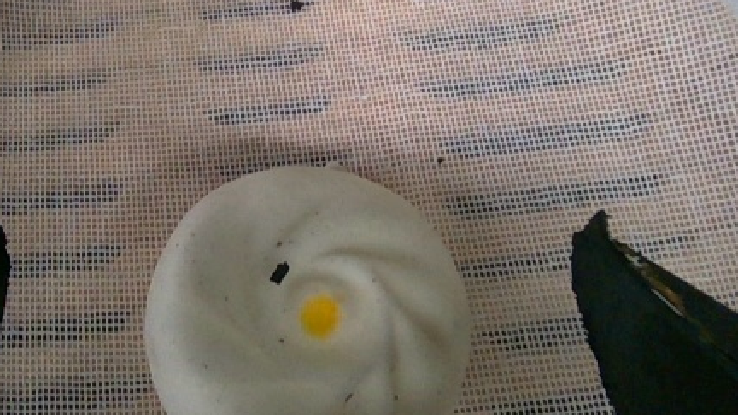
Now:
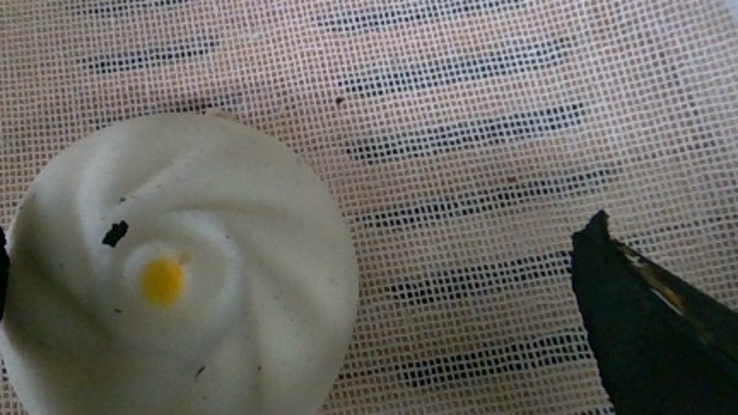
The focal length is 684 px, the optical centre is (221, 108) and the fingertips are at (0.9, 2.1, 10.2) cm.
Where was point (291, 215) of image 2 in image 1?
[420, 263]
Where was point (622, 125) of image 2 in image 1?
[699, 196]
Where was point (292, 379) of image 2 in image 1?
[424, 409]
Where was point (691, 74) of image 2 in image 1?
out of view
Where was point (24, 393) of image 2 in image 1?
[181, 411]
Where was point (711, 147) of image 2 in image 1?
out of view
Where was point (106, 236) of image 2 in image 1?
[272, 275]
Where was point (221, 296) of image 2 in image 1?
[369, 332]
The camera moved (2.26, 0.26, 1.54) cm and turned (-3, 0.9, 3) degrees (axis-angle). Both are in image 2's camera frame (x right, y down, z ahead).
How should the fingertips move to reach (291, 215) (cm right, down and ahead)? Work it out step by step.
Same point in image 1: (420, 263)
Lens distortion: small
Corrected for the turn = (420, 263) rotated by (3, -0.9, -3) degrees = (413, 215)
Parallax in x = 413 - 291 = 122 px
Pixels from centre = 413 - 221 = 192 px
Depth = (focal length * move right - pixels from centre * move ahead) / parallax = (684 * 2.26 - 192 * 1.54) / 122 = (1545.84 - 295.68) / 122 = 1250.16 / 122 = 10.2 cm
Right of the camera = (x - centre x) * depth / focal length = (291 - 221) * 10.2 / 684 = 1.0 cm
Down from the camera = (y - centre y) * depth / focal length = (215 - 108) * 10.2 / 684 = 1.6 cm
Offset = (right, down, depth) - fingertips = (1.0, 1.6, 10.2) - (0.9, 2.1, 10.2) = (0.1, -0.5, 0.0) cm
Between the fingers? yes
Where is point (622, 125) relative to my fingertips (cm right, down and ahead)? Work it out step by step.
Same point in image 1: (699, 196)
Lens distortion: small
Corrected for the turn = (699, 196) rotated by (3, -0.9, -3) degrees = (684, 135)
Parallax in x = 684 - 622 = 62 px
Pixels from centre = 684 - 221 = 463 px
Depth = (focal length * move right - pixels from centre * move ahead) / parallax = (684 * 2.26 - 463 * 1.54) / 62 = (1545.84 - 713.02) / 62 = 832.82 / 62 = 13.4 cm
Right of the camera = (x - centre x) * depth / focal length = (622 - 221) * 13.4 / 684 = 7.9 cm
Down from the camera = (y - centre y) * depth / focal length = (125 - 108) * 13.4 / 684 = 0.3 cm
Offset = (right, down, depth) - fingertips = (7.9, 0.3, 13.4) - (0.9, 2.1, 10.2) = (7.0, -1.8, 3.2) cm
Between the fingers? no
